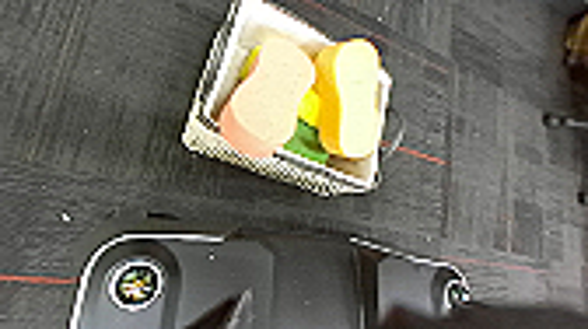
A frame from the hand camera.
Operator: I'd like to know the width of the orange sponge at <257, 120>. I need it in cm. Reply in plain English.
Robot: The real width of the orange sponge at <257, 120> is roughly 10.4 centimetres.
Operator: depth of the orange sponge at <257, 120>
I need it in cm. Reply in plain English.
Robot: Measured from the camera, the orange sponge at <257, 120> is 49.0 centimetres away.
